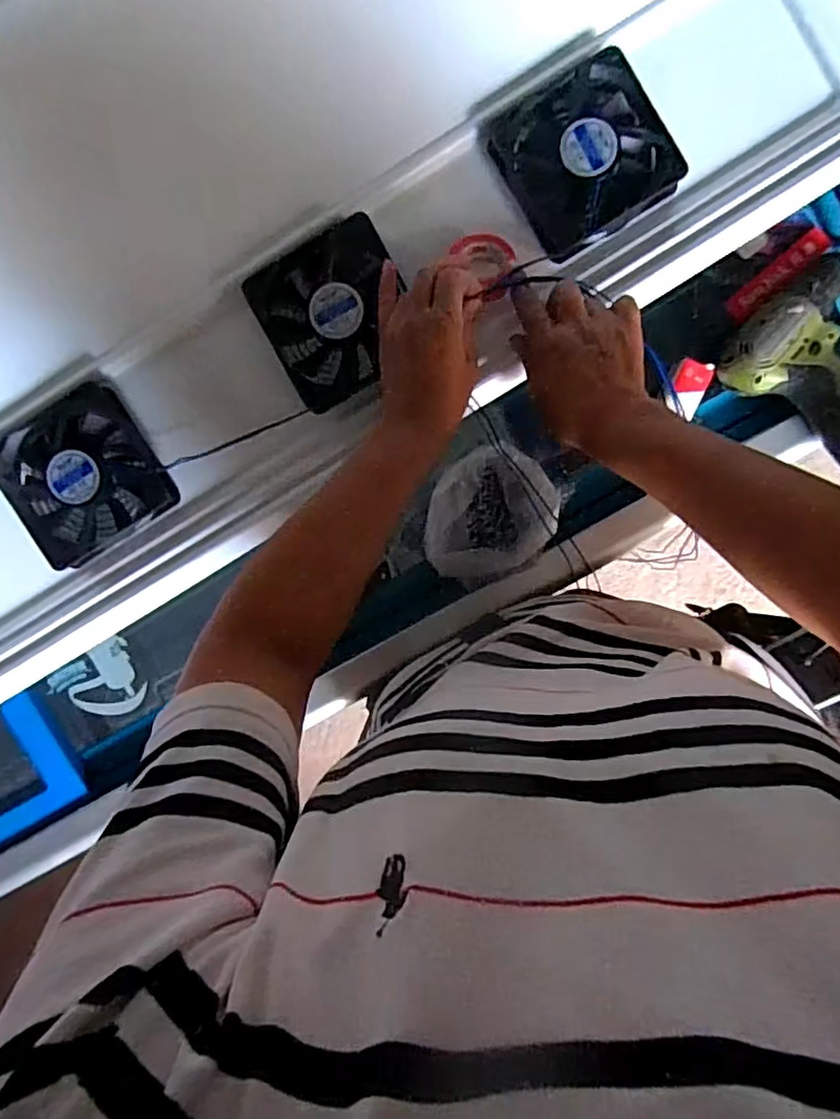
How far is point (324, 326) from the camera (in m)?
0.503
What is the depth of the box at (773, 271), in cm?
54.9
